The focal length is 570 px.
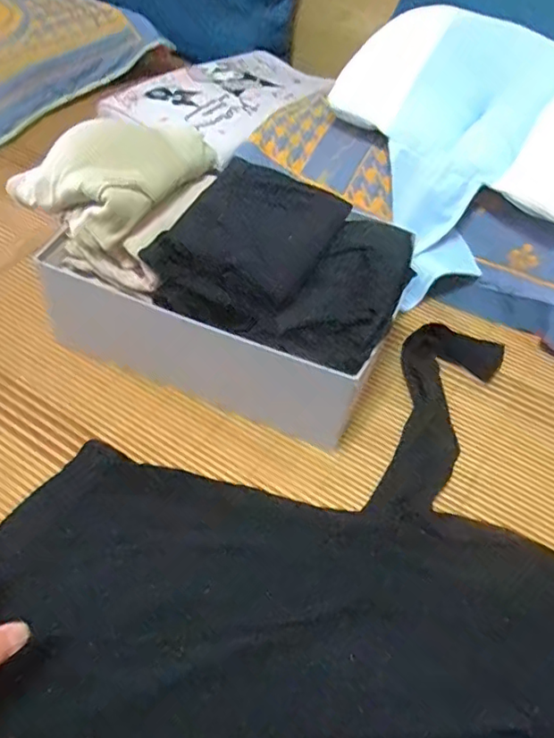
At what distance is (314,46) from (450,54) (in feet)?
1.964

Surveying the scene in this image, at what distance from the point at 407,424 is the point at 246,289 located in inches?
8.29

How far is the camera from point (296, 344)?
486 millimetres

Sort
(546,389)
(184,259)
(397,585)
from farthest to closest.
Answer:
(546,389)
(184,259)
(397,585)

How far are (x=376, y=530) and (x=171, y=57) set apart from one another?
3.003ft

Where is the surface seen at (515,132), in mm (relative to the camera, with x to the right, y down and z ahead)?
(271, -269, 654)

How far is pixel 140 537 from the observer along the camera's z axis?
18.54 inches

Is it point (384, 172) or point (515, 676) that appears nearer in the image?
point (515, 676)

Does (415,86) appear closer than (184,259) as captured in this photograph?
No

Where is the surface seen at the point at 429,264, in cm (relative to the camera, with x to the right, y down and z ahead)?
(18.0, -12.4, 68.0)

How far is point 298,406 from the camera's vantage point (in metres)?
0.843

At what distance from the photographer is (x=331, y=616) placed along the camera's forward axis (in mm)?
433

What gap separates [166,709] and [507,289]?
56.1 centimetres

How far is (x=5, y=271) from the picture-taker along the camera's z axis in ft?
2.263

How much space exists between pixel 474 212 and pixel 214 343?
1.178 ft

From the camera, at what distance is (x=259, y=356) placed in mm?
787

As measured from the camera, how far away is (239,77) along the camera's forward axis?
96.9cm

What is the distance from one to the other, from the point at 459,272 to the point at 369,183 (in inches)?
6.70

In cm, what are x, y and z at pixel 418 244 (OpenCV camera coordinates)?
(17.1, -15.0, 69.2)

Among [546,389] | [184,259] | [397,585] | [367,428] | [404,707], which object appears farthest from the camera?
[546,389]

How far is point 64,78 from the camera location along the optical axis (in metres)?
0.928

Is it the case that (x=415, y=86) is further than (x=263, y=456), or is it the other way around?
(x=415, y=86)

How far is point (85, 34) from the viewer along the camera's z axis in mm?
938
